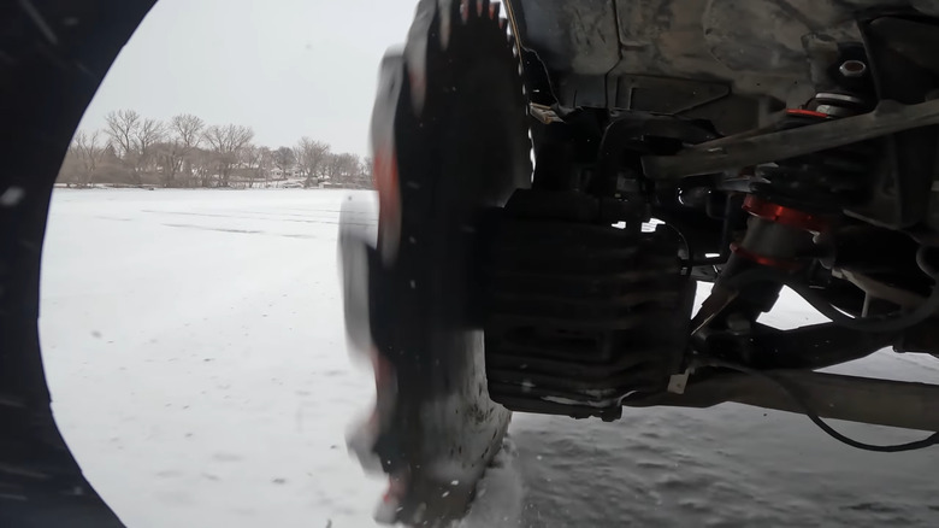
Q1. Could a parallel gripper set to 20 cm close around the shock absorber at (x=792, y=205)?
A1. yes

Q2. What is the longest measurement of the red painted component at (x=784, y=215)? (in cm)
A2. about 8.4 cm

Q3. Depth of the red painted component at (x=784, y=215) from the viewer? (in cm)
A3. about 77.0 cm

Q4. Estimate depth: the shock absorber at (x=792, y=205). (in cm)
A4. about 74.9 cm

